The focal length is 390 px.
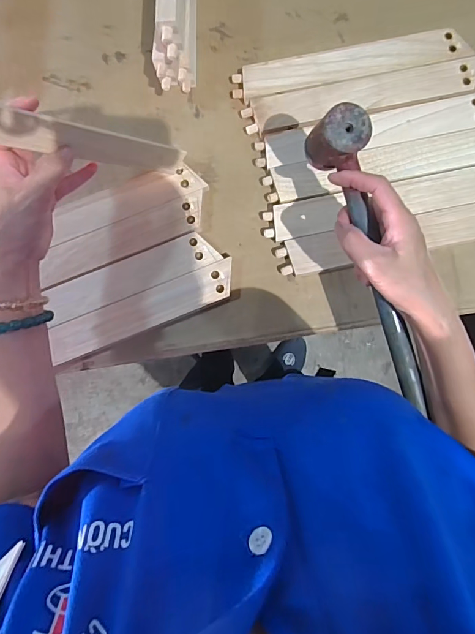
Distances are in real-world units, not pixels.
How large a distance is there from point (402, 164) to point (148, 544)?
1.451 feet

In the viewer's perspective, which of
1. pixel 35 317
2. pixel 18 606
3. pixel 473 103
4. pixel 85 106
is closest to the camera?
pixel 18 606

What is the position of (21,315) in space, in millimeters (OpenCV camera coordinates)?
(-184, -7, 340)

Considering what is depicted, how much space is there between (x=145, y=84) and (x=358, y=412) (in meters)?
0.465

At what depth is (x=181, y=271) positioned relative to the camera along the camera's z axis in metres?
0.460

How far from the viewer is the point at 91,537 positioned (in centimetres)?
20.7

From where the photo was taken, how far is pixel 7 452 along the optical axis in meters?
0.347

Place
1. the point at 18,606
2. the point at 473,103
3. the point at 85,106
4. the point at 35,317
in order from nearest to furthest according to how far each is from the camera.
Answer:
the point at 18,606 < the point at 35,317 < the point at 473,103 < the point at 85,106

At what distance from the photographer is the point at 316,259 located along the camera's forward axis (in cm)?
45.4

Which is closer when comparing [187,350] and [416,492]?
[416,492]

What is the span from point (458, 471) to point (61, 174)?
14.17 inches

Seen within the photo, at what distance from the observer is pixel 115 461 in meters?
0.233

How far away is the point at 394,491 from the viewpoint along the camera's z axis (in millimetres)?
216

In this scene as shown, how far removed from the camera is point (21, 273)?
339mm

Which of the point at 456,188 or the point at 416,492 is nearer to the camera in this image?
the point at 416,492

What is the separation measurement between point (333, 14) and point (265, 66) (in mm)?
127

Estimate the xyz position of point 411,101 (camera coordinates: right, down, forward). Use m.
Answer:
(0.214, -0.266, 0.428)

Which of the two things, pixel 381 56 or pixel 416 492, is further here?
pixel 381 56

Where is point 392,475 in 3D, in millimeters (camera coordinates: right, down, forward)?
(84, 81, 223)

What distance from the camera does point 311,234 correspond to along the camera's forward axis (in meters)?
0.444

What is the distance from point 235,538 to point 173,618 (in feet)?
0.119

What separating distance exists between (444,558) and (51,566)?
0.604 feet

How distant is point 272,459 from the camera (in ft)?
0.758
